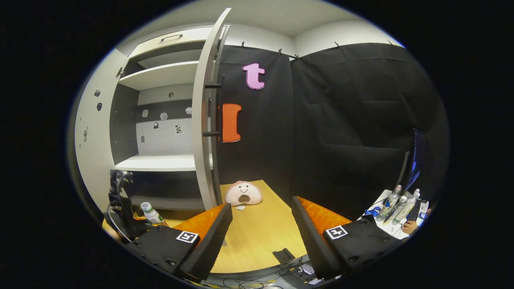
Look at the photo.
Do you know how wide the pink plush toy is, in mm? Roughly is fine.

218 millimetres wide.

